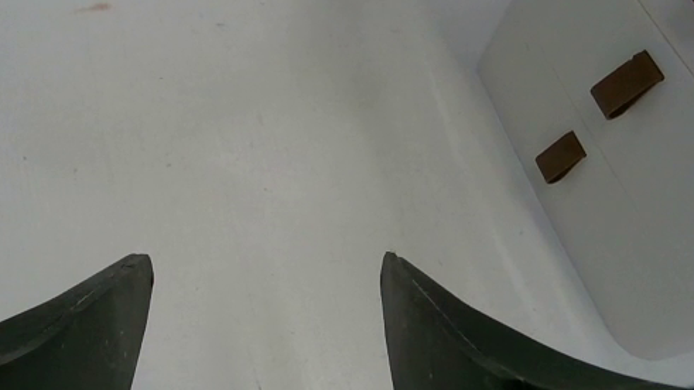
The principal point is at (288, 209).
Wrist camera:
pos of the brown handle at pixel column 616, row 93 relative to cam, x right, y down, z forward, in mm Answer: [182, -64, 305]
